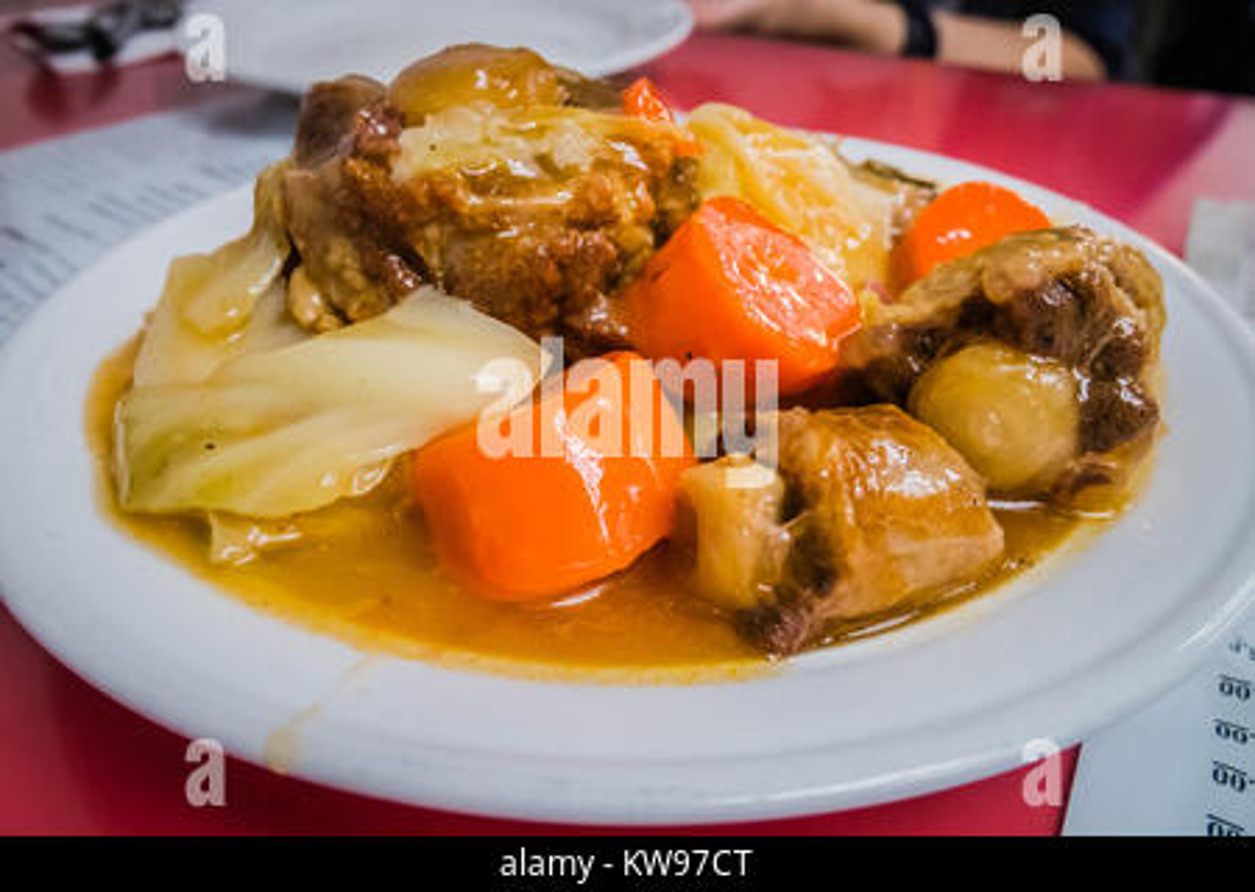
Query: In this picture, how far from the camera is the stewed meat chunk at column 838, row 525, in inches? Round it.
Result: The camera is 10 in from the stewed meat chunk at column 838, row 525.
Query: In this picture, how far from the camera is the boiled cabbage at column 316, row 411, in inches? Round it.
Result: The camera is 11 in from the boiled cabbage at column 316, row 411.
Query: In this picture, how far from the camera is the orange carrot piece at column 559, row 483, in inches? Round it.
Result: The camera is 11 in from the orange carrot piece at column 559, row 483.
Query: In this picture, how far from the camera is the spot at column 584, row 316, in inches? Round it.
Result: The camera is 12 in from the spot at column 584, row 316.
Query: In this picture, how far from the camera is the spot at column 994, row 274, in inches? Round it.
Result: The camera is 11 in from the spot at column 994, row 274.
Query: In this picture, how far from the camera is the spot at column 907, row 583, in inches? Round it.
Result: The camera is 10 in from the spot at column 907, row 583.
